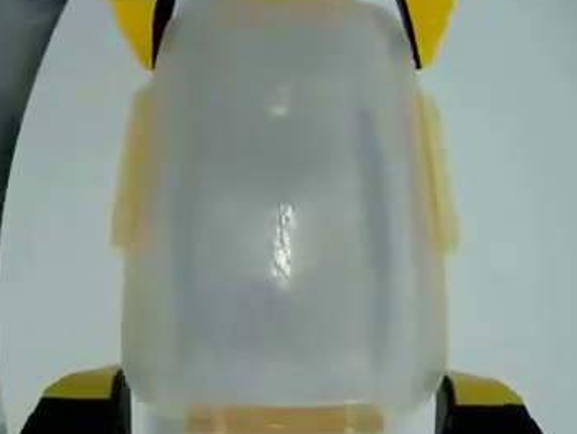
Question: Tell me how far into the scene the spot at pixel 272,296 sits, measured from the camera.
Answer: 154 mm

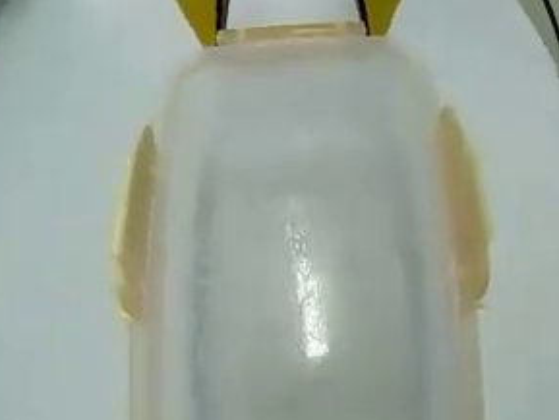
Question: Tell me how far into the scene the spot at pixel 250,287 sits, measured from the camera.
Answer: 167 mm

